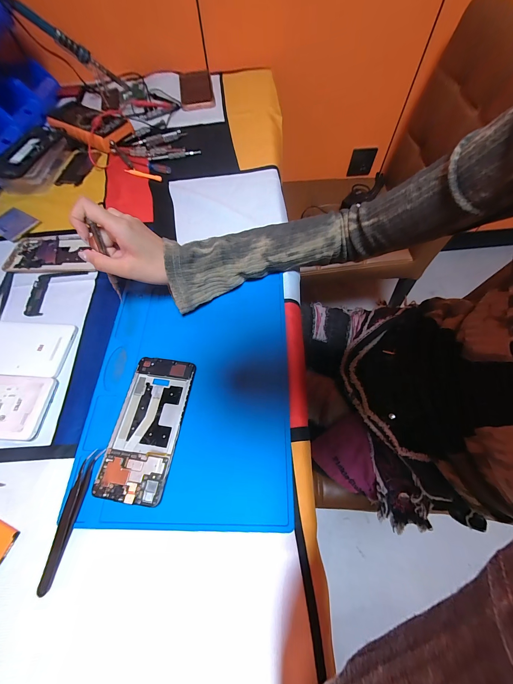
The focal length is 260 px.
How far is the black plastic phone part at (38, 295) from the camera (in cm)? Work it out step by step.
Edge pixels: (42, 274), (31, 316)
Physical span across the view ≈ 6.4 cm
Apparent span = √((42 - 31)² + (316 - 274)²) = 43 px
Depth = focal length · physical span / apparent span = 260 · 6.4 / 43 = 38.7 cm
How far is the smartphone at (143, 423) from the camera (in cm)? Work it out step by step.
Edge pixels: (163, 358), (124, 503)
Physical span across the view ≈ 16.5 cm
Apparent span = √((163 - 124)² + (503 - 358)²) = 150 px
Depth = focal length · physical span / apparent span = 260 · 16.5 / 150 = 28.6 cm
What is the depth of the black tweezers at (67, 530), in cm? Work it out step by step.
Edge pixels: (95, 450), (37, 597)
Physical span across the view ≈ 15.0 cm
Apparent span = √((95 - 37)² + (597 - 450)²) = 158 px
Depth = focal length · physical span / apparent span = 260 · 15.0 / 158 = 24.7 cm
